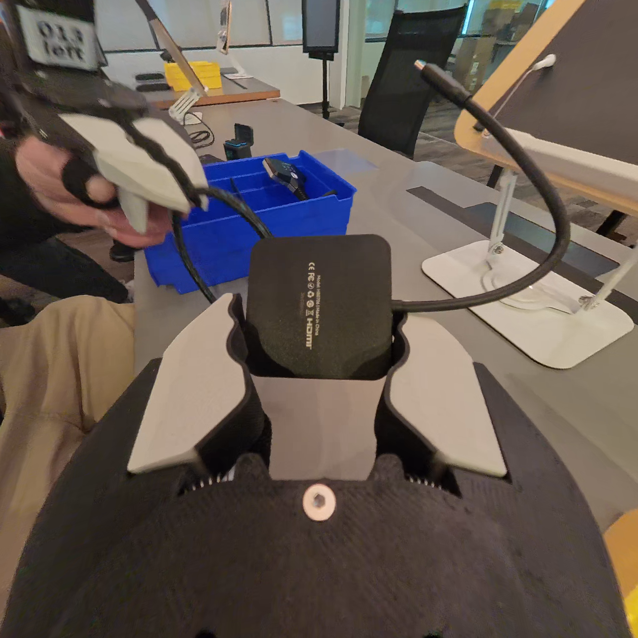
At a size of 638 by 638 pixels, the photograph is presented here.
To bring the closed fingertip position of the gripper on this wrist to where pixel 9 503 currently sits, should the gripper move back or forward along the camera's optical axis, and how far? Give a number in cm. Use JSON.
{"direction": "forward", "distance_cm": 7.9}

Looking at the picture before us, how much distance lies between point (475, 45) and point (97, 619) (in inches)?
272.27

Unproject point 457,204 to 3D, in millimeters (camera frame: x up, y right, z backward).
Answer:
(243, 293, -567)

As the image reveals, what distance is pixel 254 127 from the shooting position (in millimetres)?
1088

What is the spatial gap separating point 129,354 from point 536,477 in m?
0.437

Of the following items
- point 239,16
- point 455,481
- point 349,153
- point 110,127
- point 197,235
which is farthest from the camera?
point 239,16

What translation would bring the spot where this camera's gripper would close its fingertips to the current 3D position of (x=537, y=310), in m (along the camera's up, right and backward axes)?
(0.000, 0.283, -0.204)

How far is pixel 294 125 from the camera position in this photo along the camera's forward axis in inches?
42.84

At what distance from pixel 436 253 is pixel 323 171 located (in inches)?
9.22

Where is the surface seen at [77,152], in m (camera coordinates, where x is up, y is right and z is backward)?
(0.101, -0.147, -0.163)

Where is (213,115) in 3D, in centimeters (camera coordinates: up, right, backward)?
(94.6, -49.2, -124.4)

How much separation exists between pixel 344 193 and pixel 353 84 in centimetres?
536.1

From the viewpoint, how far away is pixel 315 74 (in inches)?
169.61

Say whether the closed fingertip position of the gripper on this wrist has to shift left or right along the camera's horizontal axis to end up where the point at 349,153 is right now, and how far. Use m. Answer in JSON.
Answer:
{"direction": "right", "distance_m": 0.095}

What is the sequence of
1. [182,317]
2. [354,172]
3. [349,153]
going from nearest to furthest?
1. [182,317]
2. [354,172]
3. [349,153]

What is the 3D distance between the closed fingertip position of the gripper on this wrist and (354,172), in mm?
691

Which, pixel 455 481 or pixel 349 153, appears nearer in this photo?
pixel 455 481

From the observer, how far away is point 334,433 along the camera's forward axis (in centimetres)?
25.0

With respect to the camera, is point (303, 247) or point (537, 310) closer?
point (303, 247)

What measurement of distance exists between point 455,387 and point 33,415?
0.387 metres

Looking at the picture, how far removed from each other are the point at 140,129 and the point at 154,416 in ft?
0.711

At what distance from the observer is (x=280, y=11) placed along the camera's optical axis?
3.756 metres

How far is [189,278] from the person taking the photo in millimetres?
373

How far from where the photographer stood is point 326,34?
1.360m

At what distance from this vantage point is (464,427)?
0.067 metres

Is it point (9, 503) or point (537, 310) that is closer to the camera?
point (9, 503)

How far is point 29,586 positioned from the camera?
42 millimetres
